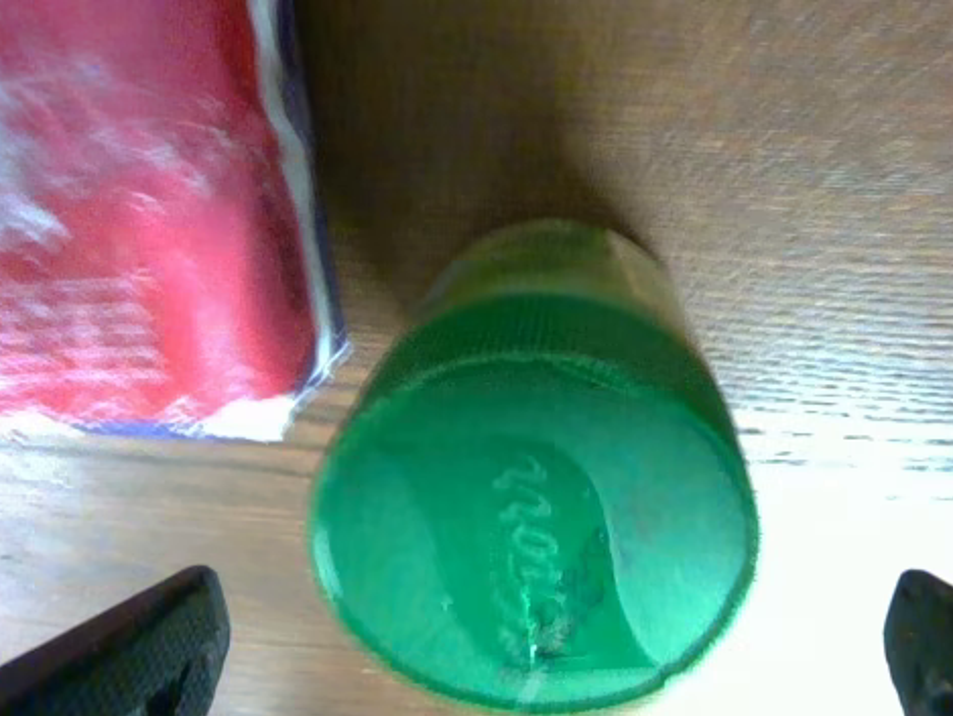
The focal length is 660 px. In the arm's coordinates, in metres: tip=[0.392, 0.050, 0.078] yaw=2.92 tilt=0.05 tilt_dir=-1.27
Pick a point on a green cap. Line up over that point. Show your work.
Green cap: at (535, 521)
Where the gripper would land: (547, 606)
Error right in the picture ≈ 0.000 m
Error up in the picture ≈ 0.020 m
Picture right, in the arm's axes = (cos(yaw), sin(yaw)) = (cos(2.92), sin(2.92)) = (-0.976, 0.220)
Picture up, in the arm's axes = (-sin(yaw), cos(yaw)) = (-0.220, -0.976)
Move = error right × picture right + error up × picture up = 0.000 × (-0.976, 0.220) + 0.020 × (-0.220, -0.976) = (-0.004, -0.020) m
Goal = tip + move = (0.392, 0.050) + (-0.004, -0.020) = (0.388, 0.030) m
Length of the move = √((-0.004)² + (-0.020)²) = 0.02040 m
Lined up to begin with (within 0.02 m)? 0.02040 ≥ 0.02, so no
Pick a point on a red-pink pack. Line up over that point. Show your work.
Red-pink pack: at (122, 295)
Where the gripper would land: (547, 606)
Error right in the picture ≈ -0.071 m
Error up in the picture ≈ 0.038 m
Picture right, in the arm's axes = (cos(yaw), sin(yaw)) = (cos(2.92), sin(2.92)) = (-0.976, 0.220)
Picture up, in the arm's axes = (-sin(yaw), cos(yaw)) = (-0.220, -0.976)
Move = error right × picture right + error up × picture up = -0.071 × (-0.976, 0.220) + 0.038 × (-0.220, -0.976) = (0.061, -0.053) m
Goal = tip + move = (0.392, 0.050) + (0.061, -0.053) = (0.453, -0.003) m
Length of the move = √(0.061² + (-0.053)²) = 0.081 m
Lined up to begin with (within 0.02 m)? 0.081 ≥ 0.02, so no
